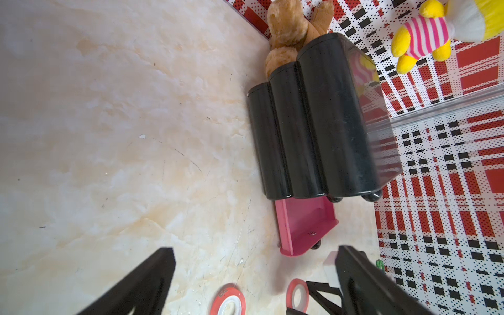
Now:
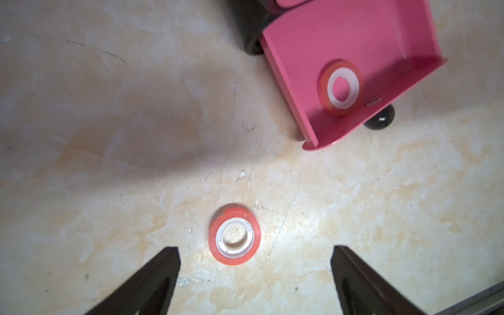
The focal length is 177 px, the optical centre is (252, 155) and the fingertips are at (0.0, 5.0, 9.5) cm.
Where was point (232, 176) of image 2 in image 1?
[236, 261]
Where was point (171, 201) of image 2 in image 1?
[194, 274]
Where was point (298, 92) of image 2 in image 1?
[289, 222]
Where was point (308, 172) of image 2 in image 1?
[274, 267]
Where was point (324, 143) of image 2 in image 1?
[296, 253]
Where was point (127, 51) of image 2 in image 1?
[204, 166]
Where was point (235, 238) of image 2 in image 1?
[225, 314]
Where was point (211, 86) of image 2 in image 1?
[239, 198]
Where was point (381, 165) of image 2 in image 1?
[308, 269]
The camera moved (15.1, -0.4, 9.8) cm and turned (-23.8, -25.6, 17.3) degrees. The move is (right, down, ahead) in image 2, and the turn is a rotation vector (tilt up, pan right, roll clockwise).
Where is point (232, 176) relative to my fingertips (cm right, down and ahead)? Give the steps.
In image 1: (236, 261)
Lens distortion: small
Without the rotation = (236, 261) rotated by (23.8, 25.6, -17.3) degrees = (335, 170)
Shift in x = 335 - 232 = 103 px
Pixels from centre = 335 - 252 = 83 px
Depth = (focal length * move right - pixels from centre * move ahead) / shift = (177 * 15.1 - 83 * 9.8) / 103 = (2672.7 - 813.4) / 103 = 1859.3 / 103 = 18.1 cm
Right of the camera ~ -2.0 cm
Down from the camera ~ 2.0 cm
Offset = (right, down, depth) - fingertips = (-2.0, 2.0, 18.1) - (0.0, 5.0, 9.5) = (-2.0, -3.0, 8.6) cm
Is that point where the fingertips would close? no
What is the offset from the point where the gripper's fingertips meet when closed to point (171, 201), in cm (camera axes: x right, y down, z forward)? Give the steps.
In image 1: (194, 274)
Lens distortion: small
Without the rotation = (194, 274) rotated by (23.8, 25.6, -17.3) degrees = (299, 185)
Shift in x = 299 - 171 = 128 px
Pixels from centre = 299 - 252 = 47 px
Depth = (focal length * move right - pixels from centre * move ahead) / shift = (177 * 15.1 - 47 * 9.8) / 128 = (2672.7 - 460.6) / 128 = 2212.1 / 128 = 17.3 cm
Right of the camera ~ -8.0 cm
Down from the camera ~ 4.2 cm
Offset = (right, down, depth) - fingertips = (-8.0, 4.2, 17.3) - (0.0, 5.0, 9.5) = (-8.0, -0.8, 7.8) cm
Is that point where the fingertips would close? no
